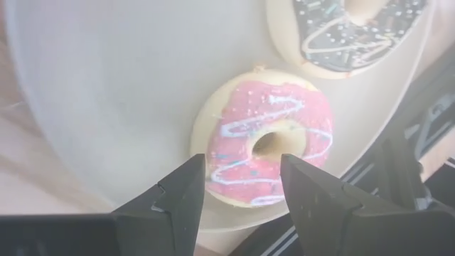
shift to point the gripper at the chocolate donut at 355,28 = right by 0.05 m and up by 0.06 m
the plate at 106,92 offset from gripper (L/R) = left by 0.06 m
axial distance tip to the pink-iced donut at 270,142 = 0.03 m
